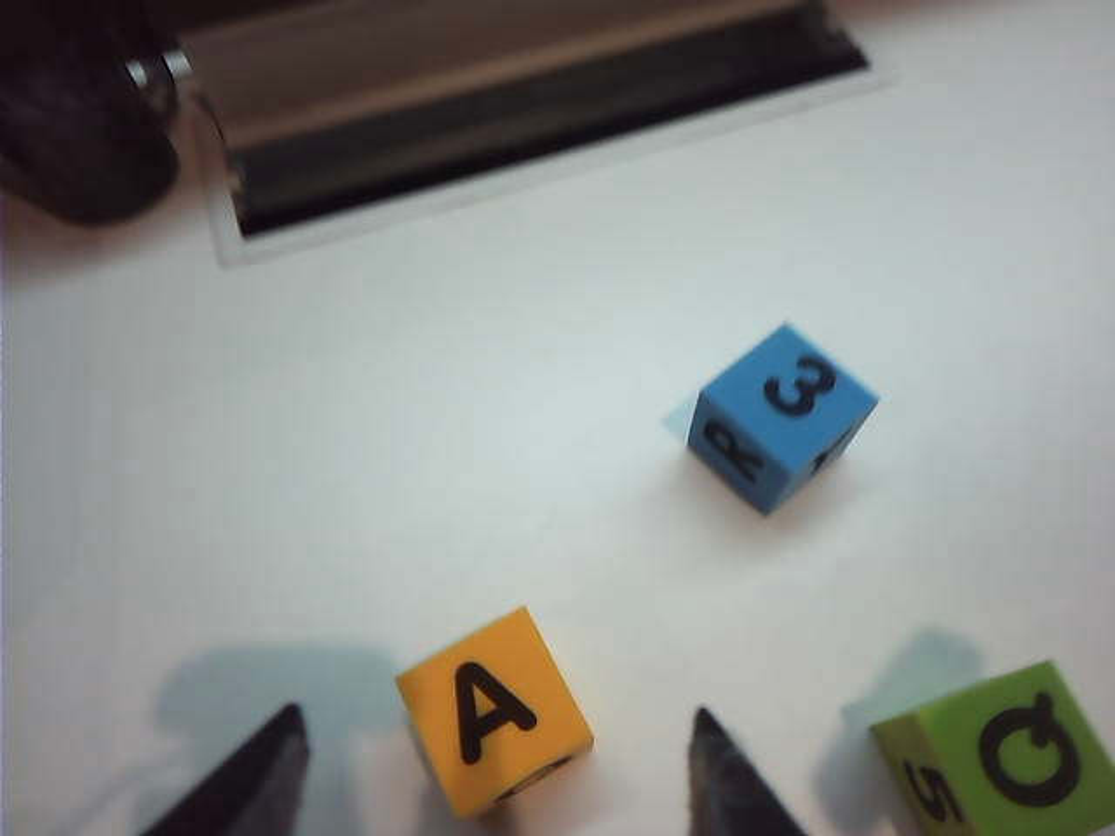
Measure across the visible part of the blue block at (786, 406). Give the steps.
Physical size ≈ 6.7 cm
Opposite edges: (722, 475), (830, 359)
Size in pixels = √((830 − 722)² + (475 − 359)²) = 158 px
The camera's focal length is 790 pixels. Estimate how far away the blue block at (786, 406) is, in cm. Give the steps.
Distance from the camera = focal length × physical size / size in pixels = 790 × 6.7 / 158 = 33.5 cm
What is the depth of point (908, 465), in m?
0.35
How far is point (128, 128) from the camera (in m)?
0.41
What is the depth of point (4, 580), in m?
0.34
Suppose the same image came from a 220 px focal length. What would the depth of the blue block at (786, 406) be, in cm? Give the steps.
Distance from the camera = focal length × physical size / size in pixels = 220 × 6.7 / 158 = 9.3 cm
